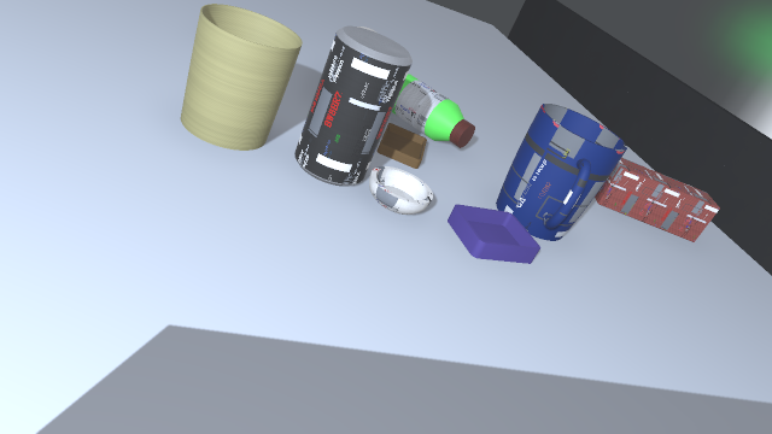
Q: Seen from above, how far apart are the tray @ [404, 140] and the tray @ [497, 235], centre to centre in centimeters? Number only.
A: 15.9
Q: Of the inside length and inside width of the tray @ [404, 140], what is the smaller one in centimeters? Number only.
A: 4.2
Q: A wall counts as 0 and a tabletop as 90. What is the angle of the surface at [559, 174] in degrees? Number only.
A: 2
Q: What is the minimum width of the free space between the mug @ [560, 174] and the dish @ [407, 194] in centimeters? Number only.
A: 9.4
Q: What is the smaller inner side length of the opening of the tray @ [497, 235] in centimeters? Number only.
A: 5.2
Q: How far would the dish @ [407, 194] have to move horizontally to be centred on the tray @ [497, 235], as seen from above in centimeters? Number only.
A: 9.3
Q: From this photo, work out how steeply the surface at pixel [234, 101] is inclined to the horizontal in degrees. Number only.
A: 87
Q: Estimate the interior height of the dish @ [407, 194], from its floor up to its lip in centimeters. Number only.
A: 1.5
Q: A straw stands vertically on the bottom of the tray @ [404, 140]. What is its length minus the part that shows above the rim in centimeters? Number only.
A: 0.8
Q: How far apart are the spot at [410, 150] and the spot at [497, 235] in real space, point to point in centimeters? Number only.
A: 15.1
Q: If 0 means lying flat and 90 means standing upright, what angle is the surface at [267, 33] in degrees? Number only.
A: 88
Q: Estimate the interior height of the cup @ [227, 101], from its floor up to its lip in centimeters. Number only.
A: 9.3
